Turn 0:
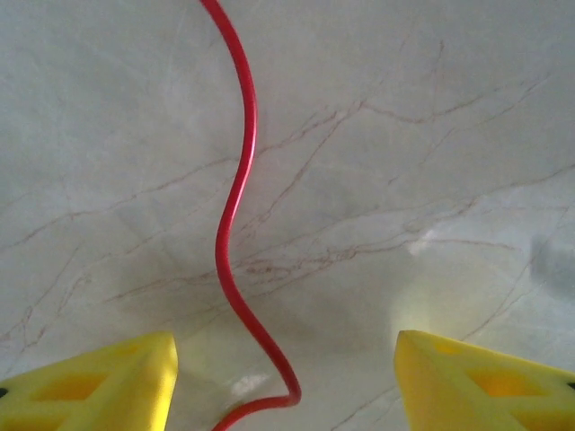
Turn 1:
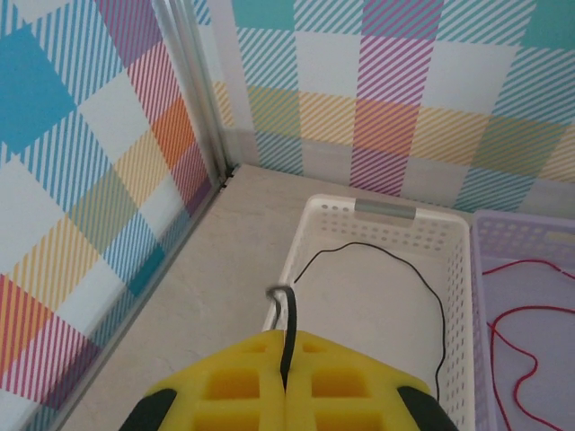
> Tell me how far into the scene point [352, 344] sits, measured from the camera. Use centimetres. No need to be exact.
I'd say 43 centimeters.
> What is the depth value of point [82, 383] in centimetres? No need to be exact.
46 centimeters, roughly.
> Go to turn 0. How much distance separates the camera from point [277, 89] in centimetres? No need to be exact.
The depth is 8 centimeters.
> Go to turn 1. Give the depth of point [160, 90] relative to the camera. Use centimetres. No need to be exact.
I'd estimate 51 centimeters.
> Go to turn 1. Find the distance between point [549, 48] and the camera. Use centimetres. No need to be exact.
Maybe 38 centimeters.
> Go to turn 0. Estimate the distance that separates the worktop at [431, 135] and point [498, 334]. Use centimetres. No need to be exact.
They're about 6 centimeters apart.
